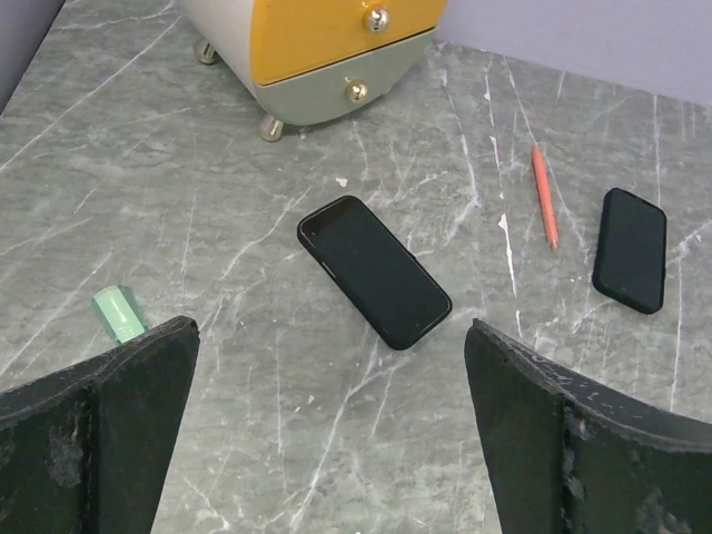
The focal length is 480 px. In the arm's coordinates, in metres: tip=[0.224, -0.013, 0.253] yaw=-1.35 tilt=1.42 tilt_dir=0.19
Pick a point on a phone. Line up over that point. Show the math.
Phone: pixel (401, 300)
Where the gripper would land: (263, 454)
Offset right in the picture ≈ 0.107 m
Offset up in the picture ≈ 0.133 m
Picture right, in the arm's axes = (cos(yaw), sin(yaw)) = (cos(-1.35), sin(-1.35)) = (0.219, -0.976)
Picture up, in the arm's axes = (-sin(yaw), cos(yaw)) = (0.976, 0.219)
Move = offset right × picture right + offset up × picture up = 0.107 × (0.219, -0.976) + 0.133 × (0.976, 0.219) = (0.153, -0.075) m
Target = tip + move = (0.224, -0.013) + (0.153, -0.075) = (0.377, -0.088) m
Distance to move = √(0.153² + (-0.075)²) = 0.170 m
Lined up before the move (within 0.02 m)? 0.170 ≥ 0.02, so no
